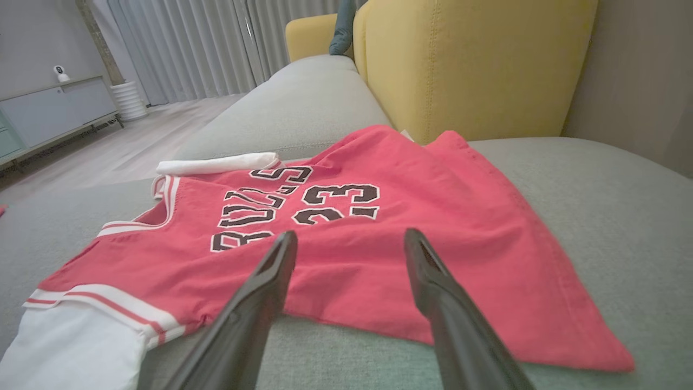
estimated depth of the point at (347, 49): 2124 millimeters
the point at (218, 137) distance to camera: 634 millimeters
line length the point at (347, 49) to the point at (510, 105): 2018 millimeters
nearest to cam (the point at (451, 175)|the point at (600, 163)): the point at (451, 175)
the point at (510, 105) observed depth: 486 millimeters
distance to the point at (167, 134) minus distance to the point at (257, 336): 2064 millimeters
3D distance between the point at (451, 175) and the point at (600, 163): 213 millimeters
